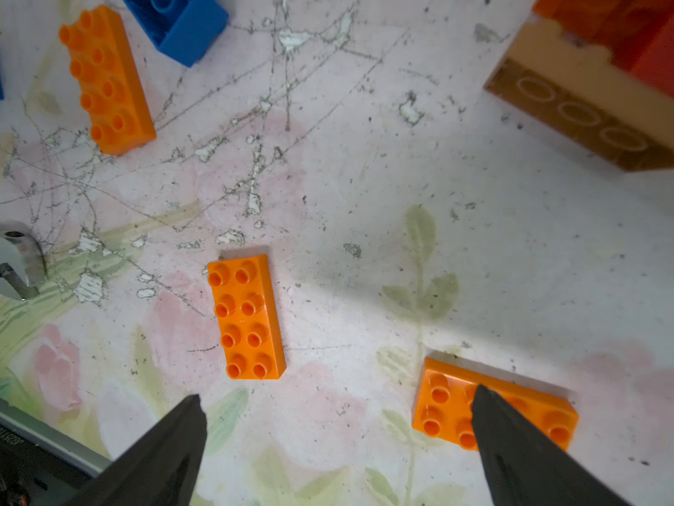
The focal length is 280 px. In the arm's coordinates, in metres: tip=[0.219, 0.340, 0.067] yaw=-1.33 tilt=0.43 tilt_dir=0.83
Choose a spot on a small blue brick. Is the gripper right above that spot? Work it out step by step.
Small blue brick: pixel (182, 25)
Spot straight below the gripper: (364, 340)
Offset right in the image ≈ -0.078 m
Offset up in the image ≈ 0.136 m
Image right, in the arm's axes = (cos(yaw), sin(yaw)) = (cos(-1.33), sin(-1.33)) = (0.238, -0.971)
Image up, in the arm's axes = (-sin(yaw), cos(yaw)) = (0.971, 0.238)
Move = offset right · image right + offset up · image up = -0.078 · (0.238, -0.971) + 0.136 · (0.971, 0.238) = (0.113, 0.108) m
New position = tip + move = (0.219, 0.340) + (0.113, 0.108) = (0.332, 0.448) m
Length of the move = √(0.113² + 0.108²) = 0.156 m
Lined up (within 0.02 m)? 0.156 ≥ 0.02, so no
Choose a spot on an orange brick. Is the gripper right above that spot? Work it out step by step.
Orange brick: pixel (238, 278)
Spot straight below the gripper: (364, 340)
Offset right in the image ≈ -0.064 m
Offset up in the image ≈ 0.029 m
Image right, in the arm's axes = (cos(yaw), sin(yaw)) = (cos(-1.33), sin(-1.33)) = (0.238, -0.971)
Image up, in the arm's axes = (-sin(yaw), cos(yaw)) = (0.971, 0.238)
Move = offset right · image right + offset up · image up = -0.064 · (0.238, -0.971) + 0.029 · (0.971, 0.238) = (0.013, 0.069) m
New position = tip + move = (0.219, 0.340) + (0.013, 0.069) = (0.232, 0.409) m
Length of the move = √(0.013² + 0.069²) = 0.070 m
Lined up (within 0.02 m)? 0.070 ≥ 0.02, so no
